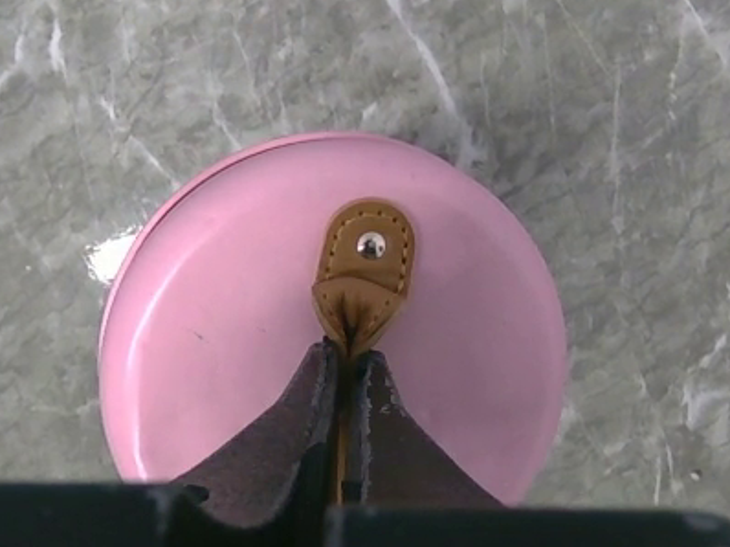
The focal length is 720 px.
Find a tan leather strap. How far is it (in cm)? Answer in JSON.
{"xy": [367, 256], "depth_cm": 14.8}
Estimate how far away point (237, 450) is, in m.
0.090
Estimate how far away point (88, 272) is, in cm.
32.2
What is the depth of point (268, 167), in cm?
15.2
